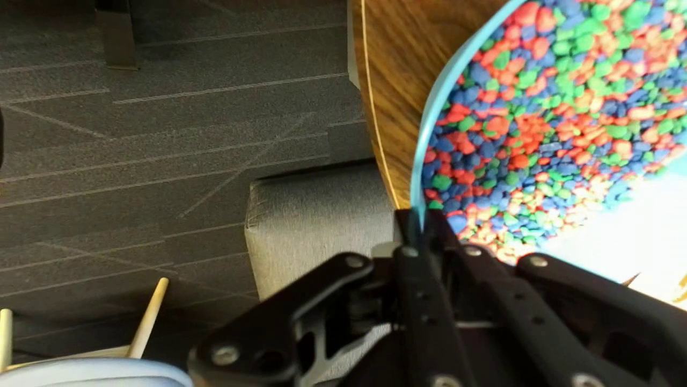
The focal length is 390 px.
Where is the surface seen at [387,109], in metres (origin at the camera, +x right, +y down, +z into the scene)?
(0.022, -0.045, 0.208)

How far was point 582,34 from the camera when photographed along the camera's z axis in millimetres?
176

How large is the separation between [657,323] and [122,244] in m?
1.55

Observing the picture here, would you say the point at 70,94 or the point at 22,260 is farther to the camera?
the point at 22,260

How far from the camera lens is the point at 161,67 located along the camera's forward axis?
44.41 inches

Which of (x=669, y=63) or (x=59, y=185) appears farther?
(x=59, y=185)

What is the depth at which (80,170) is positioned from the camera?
1.22 metres

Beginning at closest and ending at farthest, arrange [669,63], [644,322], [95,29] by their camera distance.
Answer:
[644,322], [669,63], [95,29]

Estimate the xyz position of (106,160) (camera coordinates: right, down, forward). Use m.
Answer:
(-0.746, -0.106, 1.226)

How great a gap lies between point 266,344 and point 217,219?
1.39 metres

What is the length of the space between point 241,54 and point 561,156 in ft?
3.65

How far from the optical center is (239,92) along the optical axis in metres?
1.21

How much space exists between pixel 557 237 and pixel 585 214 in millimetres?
19

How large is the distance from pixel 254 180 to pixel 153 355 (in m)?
0.92

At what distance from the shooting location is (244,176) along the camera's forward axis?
1346 mm

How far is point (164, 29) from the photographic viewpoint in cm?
108.5

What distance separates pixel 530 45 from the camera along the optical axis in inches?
6.89

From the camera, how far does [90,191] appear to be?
4.146 ft

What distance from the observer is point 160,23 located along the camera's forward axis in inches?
42.30

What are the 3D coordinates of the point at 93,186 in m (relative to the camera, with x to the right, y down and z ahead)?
(-0.807, -0.026, 1.257)

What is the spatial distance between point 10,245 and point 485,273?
1.65 meters

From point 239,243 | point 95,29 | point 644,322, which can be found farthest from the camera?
point 239,243

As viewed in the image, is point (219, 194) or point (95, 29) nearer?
point (95, 29)
